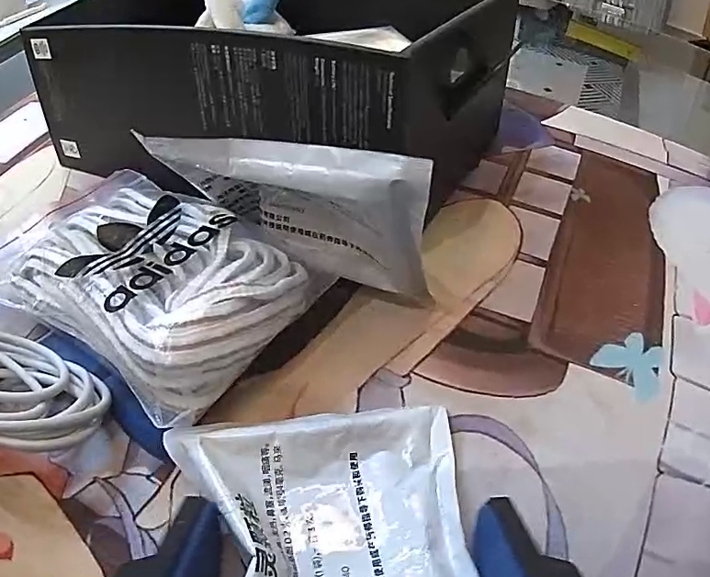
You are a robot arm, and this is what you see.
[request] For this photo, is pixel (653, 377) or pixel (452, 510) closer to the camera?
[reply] Pixel (452, 510)
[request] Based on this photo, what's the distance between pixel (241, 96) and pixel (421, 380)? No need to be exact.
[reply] 10cm
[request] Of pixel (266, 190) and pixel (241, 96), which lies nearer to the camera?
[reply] Pixel (266, 190)
